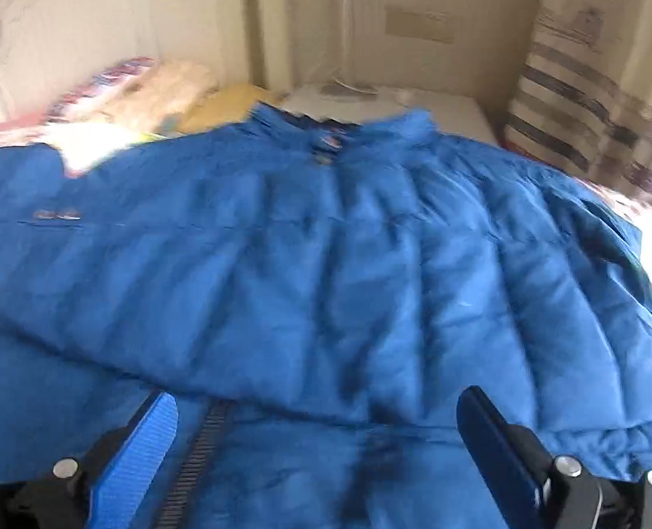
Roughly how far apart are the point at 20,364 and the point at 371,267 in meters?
0.217

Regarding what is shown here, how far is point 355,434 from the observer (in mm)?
131

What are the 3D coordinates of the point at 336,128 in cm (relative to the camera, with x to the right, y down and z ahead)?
(1.0, -13.3, 33.9)

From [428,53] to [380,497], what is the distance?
1.053 meters

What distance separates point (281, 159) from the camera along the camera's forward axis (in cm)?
29.8

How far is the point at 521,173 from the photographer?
0.879 feet

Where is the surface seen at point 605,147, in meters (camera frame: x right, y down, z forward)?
(0.470, -0.208, 0.458)

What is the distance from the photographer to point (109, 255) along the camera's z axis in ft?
0.682

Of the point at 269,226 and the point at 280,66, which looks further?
the point at 280,66

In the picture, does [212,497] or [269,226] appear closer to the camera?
[212,497]

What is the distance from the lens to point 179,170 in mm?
298

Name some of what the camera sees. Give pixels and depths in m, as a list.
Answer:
- white headboard (113, 13): 0.853 m
- striped curtain (584, 101): 0.534 m
- jacket (378, 524): 0.103 m
- white nightstand (378, 101): 0.867 m

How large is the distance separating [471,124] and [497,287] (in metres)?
0.754

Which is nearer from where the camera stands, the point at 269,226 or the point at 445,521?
the point at 445,521

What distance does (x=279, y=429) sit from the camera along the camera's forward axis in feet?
0.441

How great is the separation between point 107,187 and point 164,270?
0.535 ft

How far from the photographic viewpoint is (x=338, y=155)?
29.3 cm

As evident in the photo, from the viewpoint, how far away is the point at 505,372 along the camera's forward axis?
0.465 ft
